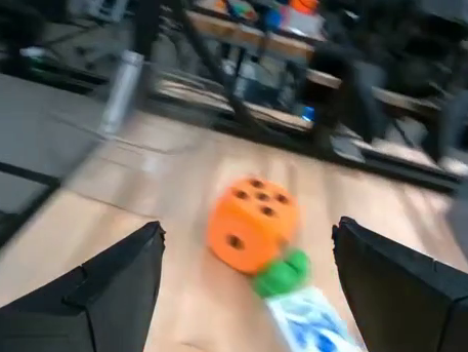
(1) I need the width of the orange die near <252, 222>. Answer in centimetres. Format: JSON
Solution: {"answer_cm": 8.2}
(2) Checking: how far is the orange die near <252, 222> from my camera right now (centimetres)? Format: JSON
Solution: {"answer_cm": 34.3}
